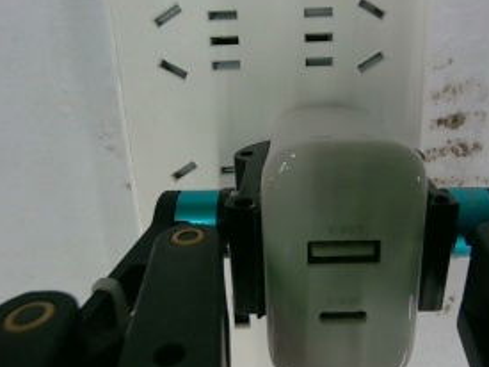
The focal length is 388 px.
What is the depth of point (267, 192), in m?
0.074
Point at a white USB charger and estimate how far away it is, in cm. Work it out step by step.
Pixel: (344, 257)
Endpoints: (263, 244), (421, 244)
Span in the image = 421 - 263 = 158 px
Physical span ~ 3.1 cm
Depth = focal length * physical span / span in the image = 388 * 3.1 / 158 = 7.6 cm
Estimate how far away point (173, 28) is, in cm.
10.1
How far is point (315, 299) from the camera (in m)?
0.079
